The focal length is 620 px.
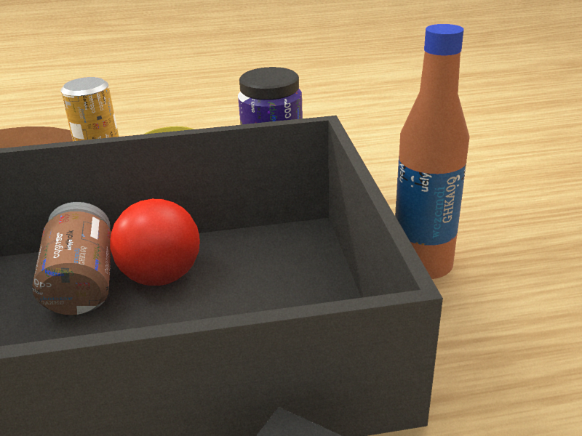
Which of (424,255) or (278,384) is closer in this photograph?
(278,384)

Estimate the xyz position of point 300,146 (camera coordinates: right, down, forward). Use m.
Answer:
(0.010, -0.074, 0.639)

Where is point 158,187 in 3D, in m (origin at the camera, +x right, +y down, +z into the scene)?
(-0.136, -0.032, 0.637)

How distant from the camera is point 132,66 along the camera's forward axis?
1.178 metres

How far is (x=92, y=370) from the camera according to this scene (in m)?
0.372

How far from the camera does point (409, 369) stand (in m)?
0.417

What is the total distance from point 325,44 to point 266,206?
2.224 ft

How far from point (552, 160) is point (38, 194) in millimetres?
614

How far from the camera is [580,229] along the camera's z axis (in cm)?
65.9

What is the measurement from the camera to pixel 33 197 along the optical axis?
621 millimetres

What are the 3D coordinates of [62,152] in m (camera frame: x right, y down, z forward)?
(-0.222, -0.063, 0.601)

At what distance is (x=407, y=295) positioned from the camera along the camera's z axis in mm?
391

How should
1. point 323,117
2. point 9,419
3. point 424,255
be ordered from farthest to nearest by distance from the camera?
point 323,117, point 424,255, point 9,419

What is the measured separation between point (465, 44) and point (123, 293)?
903mm

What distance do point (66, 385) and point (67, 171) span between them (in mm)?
292

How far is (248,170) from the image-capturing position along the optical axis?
64.4 cm

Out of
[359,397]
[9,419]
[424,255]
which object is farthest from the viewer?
[424,255]

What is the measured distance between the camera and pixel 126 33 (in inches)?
54.06

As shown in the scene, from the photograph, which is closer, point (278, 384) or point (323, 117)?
point (278, 384)

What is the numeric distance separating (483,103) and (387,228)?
0.583 metres

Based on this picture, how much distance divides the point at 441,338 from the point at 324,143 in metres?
0.233

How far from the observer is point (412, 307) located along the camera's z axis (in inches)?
15.25
